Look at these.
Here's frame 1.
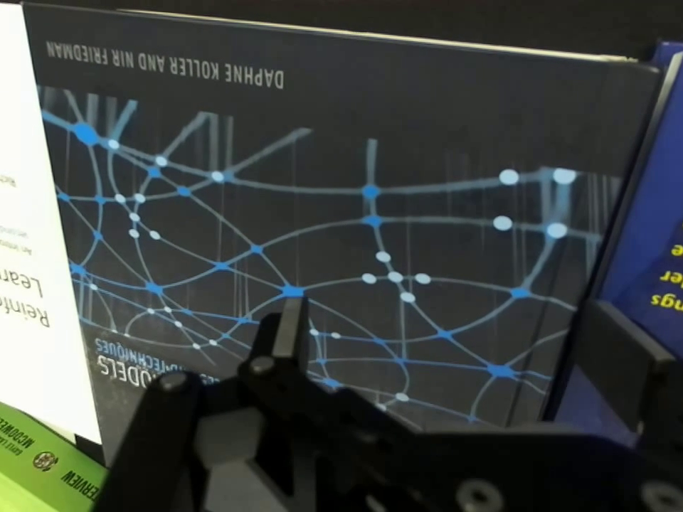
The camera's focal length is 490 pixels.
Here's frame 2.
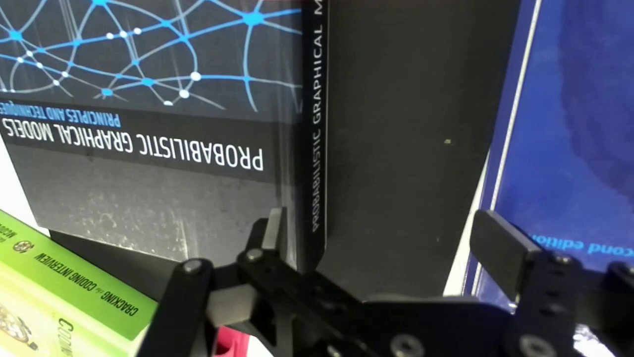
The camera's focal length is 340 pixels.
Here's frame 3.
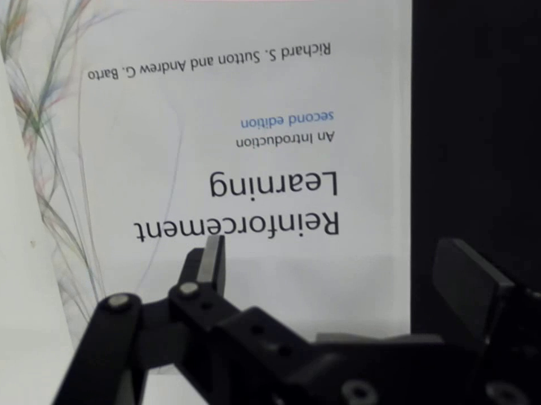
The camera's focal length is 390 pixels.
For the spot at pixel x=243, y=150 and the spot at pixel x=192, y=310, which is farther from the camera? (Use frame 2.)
the spot at pixel x=243, y=150
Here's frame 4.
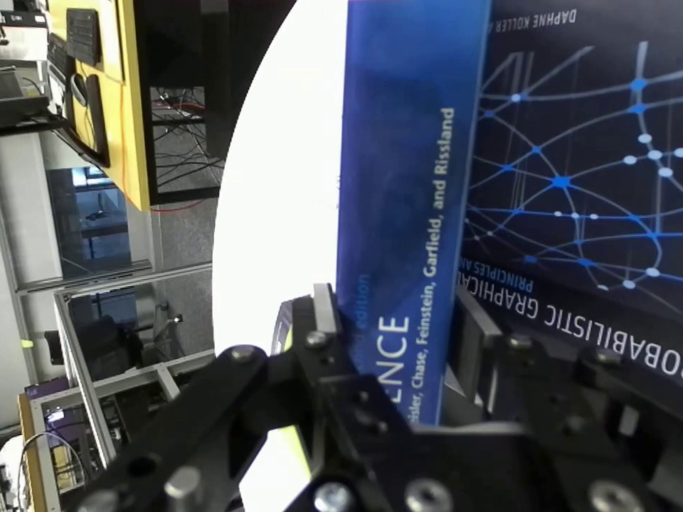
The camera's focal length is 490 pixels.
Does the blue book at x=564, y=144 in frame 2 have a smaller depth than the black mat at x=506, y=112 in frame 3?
yes
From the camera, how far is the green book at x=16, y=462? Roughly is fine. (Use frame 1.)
approx. 14 inches
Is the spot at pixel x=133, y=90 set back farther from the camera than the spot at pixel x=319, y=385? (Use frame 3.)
yes
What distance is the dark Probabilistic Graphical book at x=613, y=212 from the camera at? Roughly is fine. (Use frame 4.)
approx. 9 inches
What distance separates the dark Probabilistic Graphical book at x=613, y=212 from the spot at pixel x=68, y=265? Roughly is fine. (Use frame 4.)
approx. 165 inches
